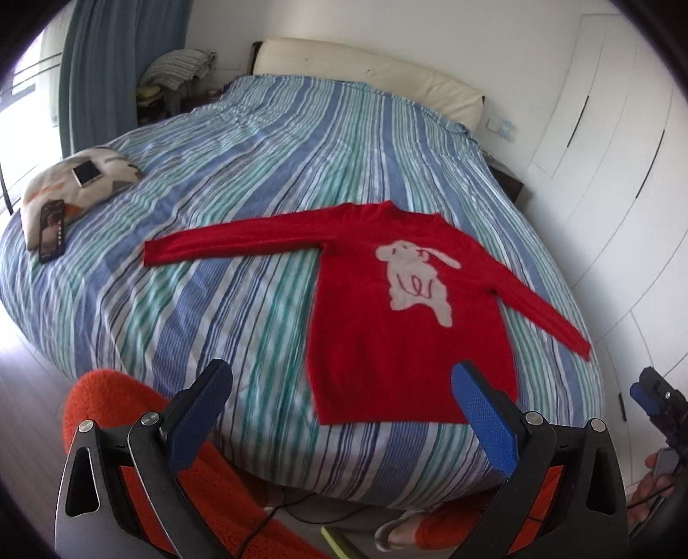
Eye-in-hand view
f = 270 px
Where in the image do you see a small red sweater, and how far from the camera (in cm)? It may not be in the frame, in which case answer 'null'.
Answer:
(x=379, y=327), 36.8 cm
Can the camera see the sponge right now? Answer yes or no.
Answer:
No
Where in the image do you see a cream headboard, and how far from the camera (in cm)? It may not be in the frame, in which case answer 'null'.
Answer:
(x=370, y=73), 128.6 cm
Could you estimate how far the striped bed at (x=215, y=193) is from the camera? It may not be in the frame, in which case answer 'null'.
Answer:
Approximately 51.2 cm
